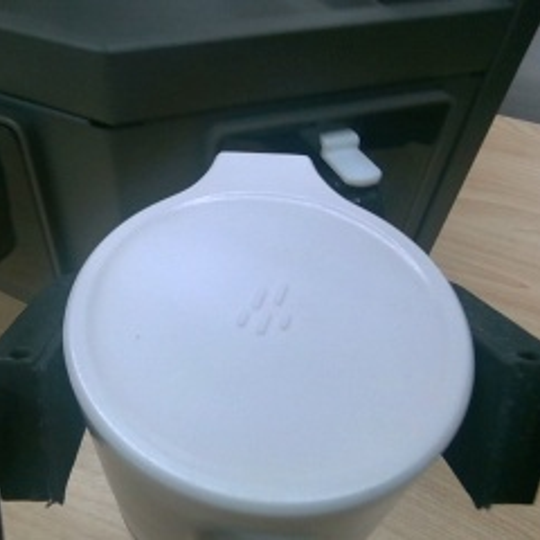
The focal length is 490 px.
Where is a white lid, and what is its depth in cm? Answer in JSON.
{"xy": [268, 349], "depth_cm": 6.7}
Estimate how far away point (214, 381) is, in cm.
6.4
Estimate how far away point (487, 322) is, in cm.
7.8
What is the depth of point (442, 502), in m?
0.201
